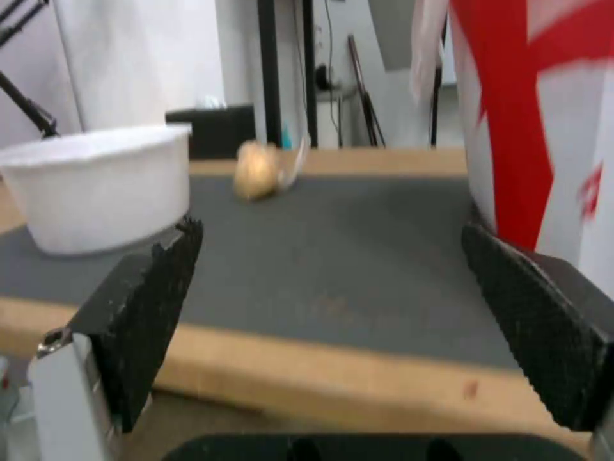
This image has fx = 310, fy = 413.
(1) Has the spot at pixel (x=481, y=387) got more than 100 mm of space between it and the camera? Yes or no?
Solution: Yes
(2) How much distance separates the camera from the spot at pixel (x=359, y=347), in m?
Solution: 0.231 m
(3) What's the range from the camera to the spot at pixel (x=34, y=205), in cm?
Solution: 35.1 cm
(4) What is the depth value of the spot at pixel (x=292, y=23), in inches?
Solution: 57.0 in
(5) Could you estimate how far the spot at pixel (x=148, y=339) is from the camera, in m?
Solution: 0.085 m
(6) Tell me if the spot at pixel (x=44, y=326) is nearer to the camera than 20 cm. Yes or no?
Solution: No
